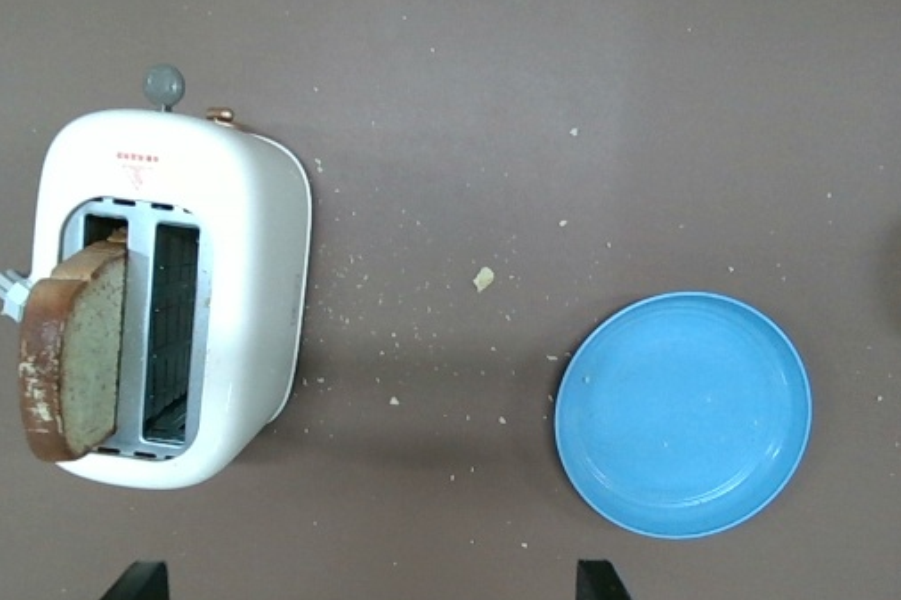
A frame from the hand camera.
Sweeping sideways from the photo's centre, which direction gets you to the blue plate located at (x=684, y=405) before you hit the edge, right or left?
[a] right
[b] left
a
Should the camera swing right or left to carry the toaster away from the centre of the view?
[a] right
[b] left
a
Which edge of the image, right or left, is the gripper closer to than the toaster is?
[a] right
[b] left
a
